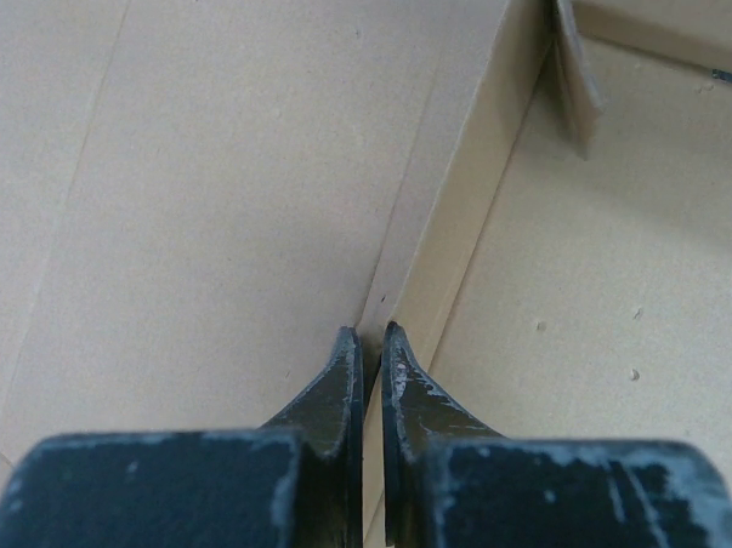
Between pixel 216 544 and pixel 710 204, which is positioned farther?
pixel 710 204

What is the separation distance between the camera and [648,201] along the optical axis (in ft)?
0.564

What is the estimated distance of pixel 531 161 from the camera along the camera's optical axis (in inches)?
7.10

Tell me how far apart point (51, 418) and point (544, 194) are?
234 mm

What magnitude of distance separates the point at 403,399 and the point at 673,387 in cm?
13.2

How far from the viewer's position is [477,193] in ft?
0.549

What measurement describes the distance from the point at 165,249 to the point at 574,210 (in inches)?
6.70

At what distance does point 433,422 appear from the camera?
7.7 cm

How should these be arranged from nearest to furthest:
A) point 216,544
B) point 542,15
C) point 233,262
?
point 216,544 → point 542,15 → point 233,262

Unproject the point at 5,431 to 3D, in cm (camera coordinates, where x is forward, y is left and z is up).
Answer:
(21.9, 16.6, -7.2)

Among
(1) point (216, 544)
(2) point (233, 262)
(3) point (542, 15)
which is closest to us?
(1) point (216, 544)

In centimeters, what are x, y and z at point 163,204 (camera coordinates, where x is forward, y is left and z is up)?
(21.0, 8.9, 3.1)

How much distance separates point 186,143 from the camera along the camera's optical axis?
0.684 feet

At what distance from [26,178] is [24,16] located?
7.7cm

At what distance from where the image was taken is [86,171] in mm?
217

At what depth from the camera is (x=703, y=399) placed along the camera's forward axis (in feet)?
0.545

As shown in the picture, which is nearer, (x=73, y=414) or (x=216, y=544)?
(x=216, y=544)

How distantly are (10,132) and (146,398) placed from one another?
0.466 feet

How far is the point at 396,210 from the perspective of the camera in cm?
18.2

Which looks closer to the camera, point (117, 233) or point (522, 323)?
point (522, 323)

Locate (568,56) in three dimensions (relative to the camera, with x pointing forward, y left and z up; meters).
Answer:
(0.161, -0.070, 0.075)

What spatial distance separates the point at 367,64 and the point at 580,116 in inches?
3.37

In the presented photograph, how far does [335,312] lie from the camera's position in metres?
0.191
